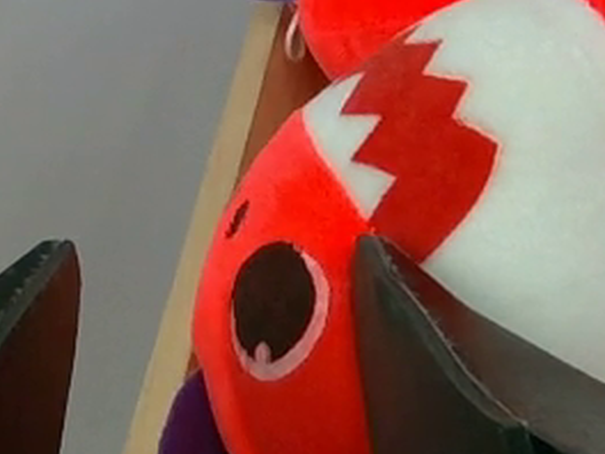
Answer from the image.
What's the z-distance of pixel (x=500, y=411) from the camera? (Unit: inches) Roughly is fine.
3 inches
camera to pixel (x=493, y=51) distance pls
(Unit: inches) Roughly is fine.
6 inches
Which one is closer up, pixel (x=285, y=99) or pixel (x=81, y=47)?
pixel (x=285, y=99)
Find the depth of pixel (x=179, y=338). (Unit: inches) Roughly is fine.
9 inches
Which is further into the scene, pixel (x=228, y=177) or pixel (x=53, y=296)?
pixel (x=228, y=177)
